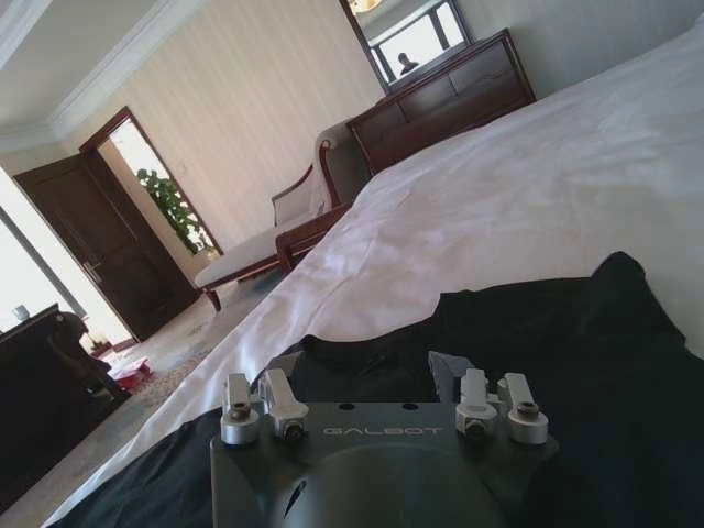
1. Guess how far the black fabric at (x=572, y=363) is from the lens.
28 cm
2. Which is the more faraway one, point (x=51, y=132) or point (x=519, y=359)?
point (x=51, y=132)
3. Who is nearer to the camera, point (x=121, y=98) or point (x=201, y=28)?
point (x=201, y=28)
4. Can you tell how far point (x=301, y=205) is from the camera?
371 cm
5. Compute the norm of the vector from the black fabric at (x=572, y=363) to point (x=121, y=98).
472 cm
